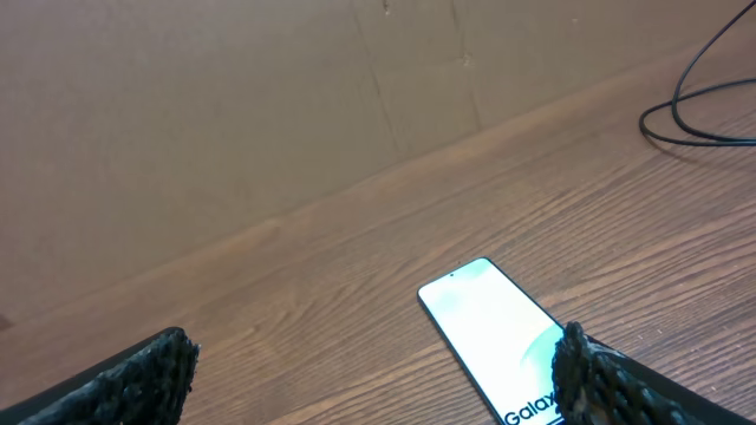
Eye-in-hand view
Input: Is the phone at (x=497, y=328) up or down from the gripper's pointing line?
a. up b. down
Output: b.
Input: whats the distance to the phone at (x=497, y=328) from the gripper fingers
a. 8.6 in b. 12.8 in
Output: a.
